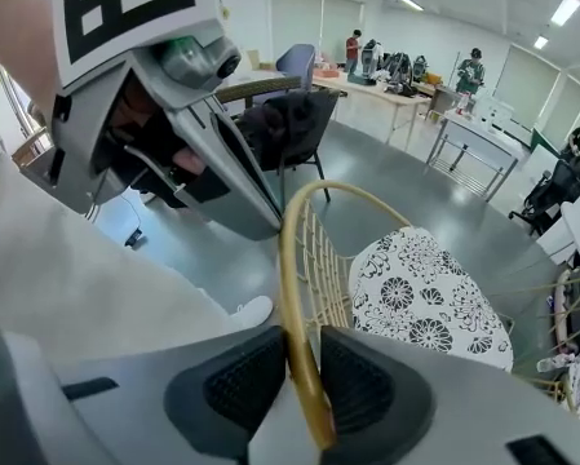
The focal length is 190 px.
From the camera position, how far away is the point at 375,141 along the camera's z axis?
1.811 meters

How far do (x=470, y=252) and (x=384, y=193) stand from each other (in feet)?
2.319

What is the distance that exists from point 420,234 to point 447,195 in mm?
1316

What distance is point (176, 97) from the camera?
81 mm

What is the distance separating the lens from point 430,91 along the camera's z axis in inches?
135.61

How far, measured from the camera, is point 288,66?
128.6 cm

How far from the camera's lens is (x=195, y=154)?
9.9 centimetres

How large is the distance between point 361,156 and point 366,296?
5.158 feet

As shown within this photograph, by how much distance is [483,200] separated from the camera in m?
1.228

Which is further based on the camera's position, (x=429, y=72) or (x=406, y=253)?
(x=429, y=72)

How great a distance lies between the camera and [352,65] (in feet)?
14.411

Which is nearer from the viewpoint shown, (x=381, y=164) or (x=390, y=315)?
(x=390, y=315)

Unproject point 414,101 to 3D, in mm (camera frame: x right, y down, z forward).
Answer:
(1160, -1257, 1439)

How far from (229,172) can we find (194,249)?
106.8cm

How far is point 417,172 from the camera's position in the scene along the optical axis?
1461mm

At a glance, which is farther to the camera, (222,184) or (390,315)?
(390,315)

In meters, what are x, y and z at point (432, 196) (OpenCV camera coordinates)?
(1.075, -0.271, 1.257)

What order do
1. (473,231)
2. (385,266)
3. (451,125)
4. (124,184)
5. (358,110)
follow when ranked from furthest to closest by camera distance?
(358,110) → (451,125) → (473,231) → (385,266) → (124,184)

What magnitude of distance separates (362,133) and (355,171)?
0.814 meters

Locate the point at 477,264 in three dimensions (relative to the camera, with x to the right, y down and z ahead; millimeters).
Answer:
(1130, 197, 884)

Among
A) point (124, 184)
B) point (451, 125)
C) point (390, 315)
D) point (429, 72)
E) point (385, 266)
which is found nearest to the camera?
point (124, 184)

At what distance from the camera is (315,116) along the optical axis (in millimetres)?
572

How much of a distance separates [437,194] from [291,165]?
1217 millimetres
